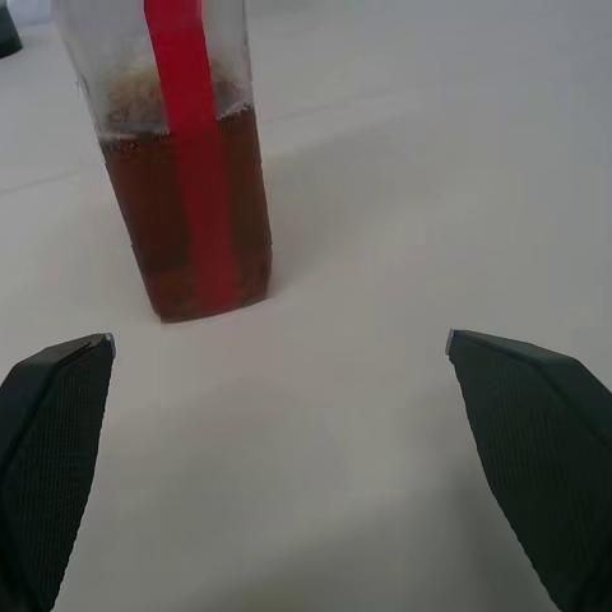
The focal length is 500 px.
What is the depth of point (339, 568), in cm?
9.8
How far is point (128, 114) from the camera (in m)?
0.127
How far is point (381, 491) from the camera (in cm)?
10.5
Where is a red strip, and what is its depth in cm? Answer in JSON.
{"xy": [172, 19], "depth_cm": 11.5}
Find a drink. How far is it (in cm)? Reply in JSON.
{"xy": [142, 160], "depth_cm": 13.3}
